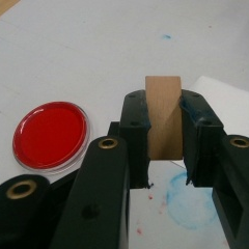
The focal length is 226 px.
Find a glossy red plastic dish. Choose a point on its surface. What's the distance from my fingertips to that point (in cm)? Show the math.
Where the fingertips would meet: at (160, 114), depth ~ 10.8 cm
Glossy red plastic dish: at (51, 136), depth ~ 22.8 cm
Forward = object depth - fingertip depth = 22.8 - 10.8 = 12.0 cm
Right of the fingertips ~ -10.5 cm
Down from the fingertips ~ 1.7 cm
Distance = sqrt(forward**2 + right**2 + down**2) = sqrt(12.0**2 + (-10.5)**2 + 1.7**2) = 16.0 cm
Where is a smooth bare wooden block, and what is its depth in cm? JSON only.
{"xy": [163, 117], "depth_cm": 10.3}
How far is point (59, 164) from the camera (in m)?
0.21
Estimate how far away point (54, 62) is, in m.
0.30
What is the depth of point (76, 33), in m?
0.32
